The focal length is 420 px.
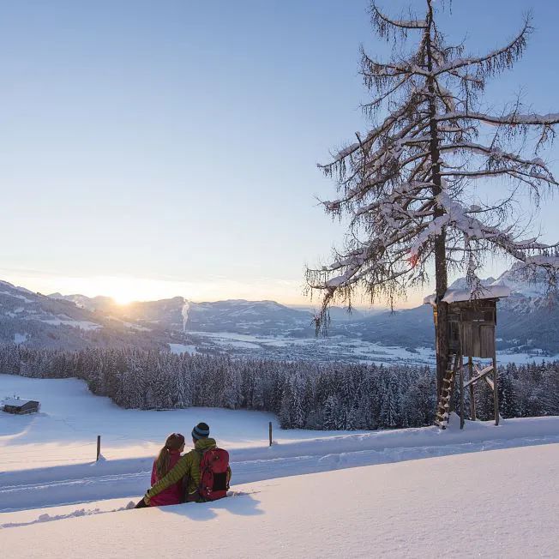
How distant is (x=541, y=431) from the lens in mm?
10664

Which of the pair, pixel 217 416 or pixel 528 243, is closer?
pixel 528 243

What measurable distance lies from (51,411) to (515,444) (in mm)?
65822

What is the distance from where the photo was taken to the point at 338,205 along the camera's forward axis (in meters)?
11.6

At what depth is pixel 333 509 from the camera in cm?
397

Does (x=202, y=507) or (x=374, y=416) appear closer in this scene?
(x=202, y=507)

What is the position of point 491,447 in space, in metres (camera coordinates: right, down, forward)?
(4.75, 3.77, 9.41)

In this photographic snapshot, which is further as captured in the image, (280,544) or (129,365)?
(129,365)

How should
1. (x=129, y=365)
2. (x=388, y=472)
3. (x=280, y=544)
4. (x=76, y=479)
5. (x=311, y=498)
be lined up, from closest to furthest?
(x=280, y=544) < (x=311, y=498) < (x=388, y=472) < (x=76, y=479) < (x=129, y=365)

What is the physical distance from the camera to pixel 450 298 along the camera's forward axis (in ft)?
36.1

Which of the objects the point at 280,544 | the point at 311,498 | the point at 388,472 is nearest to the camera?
the point at 280,544

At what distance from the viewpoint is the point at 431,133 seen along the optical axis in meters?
11.4

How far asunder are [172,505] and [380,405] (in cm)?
5846

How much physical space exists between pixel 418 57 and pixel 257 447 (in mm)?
11131

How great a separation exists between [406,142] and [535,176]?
317 cm

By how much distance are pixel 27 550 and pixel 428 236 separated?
886cm

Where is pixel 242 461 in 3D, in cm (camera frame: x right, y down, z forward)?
(-89, 436, 1008)

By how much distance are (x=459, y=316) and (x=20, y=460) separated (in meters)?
23.2

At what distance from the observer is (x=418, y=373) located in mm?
65125

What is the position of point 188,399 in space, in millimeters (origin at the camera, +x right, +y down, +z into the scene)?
(-15401, 20318, 71000)

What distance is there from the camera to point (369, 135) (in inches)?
453

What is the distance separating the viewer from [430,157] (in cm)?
1164

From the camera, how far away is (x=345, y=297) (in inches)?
447
